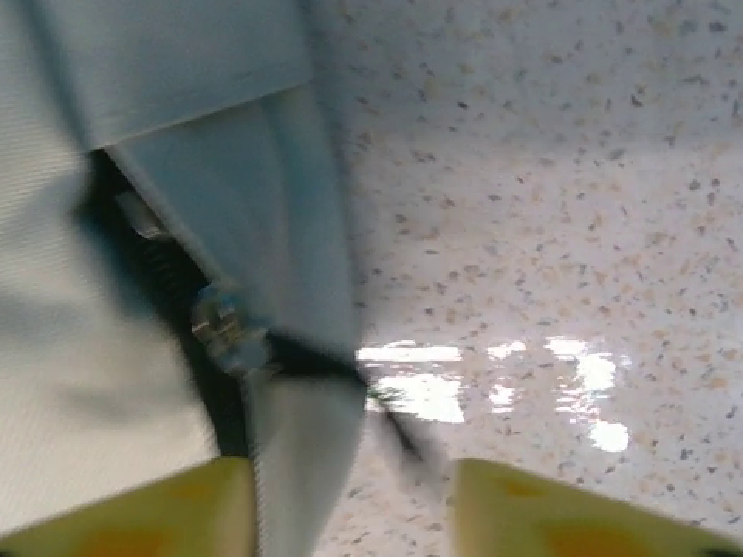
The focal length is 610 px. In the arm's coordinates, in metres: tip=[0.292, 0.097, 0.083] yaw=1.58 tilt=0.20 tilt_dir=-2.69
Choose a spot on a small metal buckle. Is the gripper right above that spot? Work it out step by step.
Small metal buckle: at (217, 316)
Going straight down, the gripper lands at: (373, 316)
Offset right in the picture ≈ -0.024 m
Offset up in the picture ≈ 0.023 m
Picture right, in the arm's axes = (cos(yaw), sin(yaw)) = (cos(1.58), sin(1.58)) = (-0.009, 1.000)
Picture up, in the arm's axes = (-sin(yaw), cos(yaw)) = (-1.000, -0.009)
Move = offset right × picture right + offset up × picture up = -0.024 × (-0.009, 1.000) + 0.023 × (-1.000, -0.009) = (-0.023, -0.024) m
New position = tip + move = (0.292, 0.097) + (-0.023, -0.024) = (0.269, 0.073) m
Length of the move = √((-0.023)² + (-0.024)²) = 0.033 m
Lined up (within 0.02 m)? 0.033 ≥ 0.02, so no
